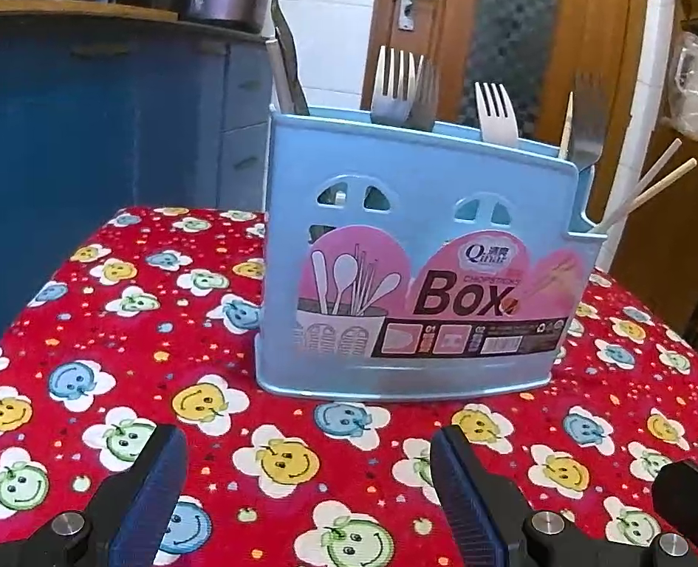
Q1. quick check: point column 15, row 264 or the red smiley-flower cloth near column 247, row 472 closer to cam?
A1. red smiley-flower cloth near column 247, row 472

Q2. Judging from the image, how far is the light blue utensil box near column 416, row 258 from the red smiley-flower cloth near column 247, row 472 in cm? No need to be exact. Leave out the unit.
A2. 12

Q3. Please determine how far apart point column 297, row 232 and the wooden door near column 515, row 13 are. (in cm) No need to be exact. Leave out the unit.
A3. 140

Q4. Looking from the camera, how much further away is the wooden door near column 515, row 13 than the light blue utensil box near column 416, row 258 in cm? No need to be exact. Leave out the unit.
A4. 97

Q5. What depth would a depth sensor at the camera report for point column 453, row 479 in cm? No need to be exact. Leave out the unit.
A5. 10

